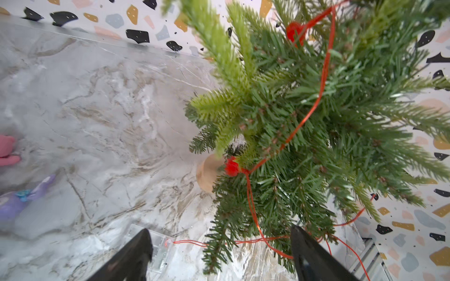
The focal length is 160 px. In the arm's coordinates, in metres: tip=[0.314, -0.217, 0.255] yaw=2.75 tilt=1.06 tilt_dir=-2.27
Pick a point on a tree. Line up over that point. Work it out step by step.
Tree: pixel (349, 156)
Where the gripper would land: (159, 238)
Error right in the picture: about 0.106 m
Error up in the picture: about 0.057 m
Picture right, in the arm's axes = (cos(yaw), sin(yaw)) = (cos(2.75), sin(2.75)) = (-0.924, 0.382)
Picture up, in the arm's axes = (-sin(yaw), cos(yaw)) = (-0.382, -0.924)
Move = error right * picture right + error up * picture up = 0.106 * (-0.924, 0.382) + 0.057 * (-0.382, -0.924) = (-0.120, -0.012) m
New position = tip + move = (0.314, -0.217) + (-0.120, -0.012) = (0.194, -0.229) m
Length of the move = sqrt((-0.120)^2 + (-0.012)^2) = 0.121 m
Lined up before moving (within 0.02 m)? 0.121 >= 0.02, so no
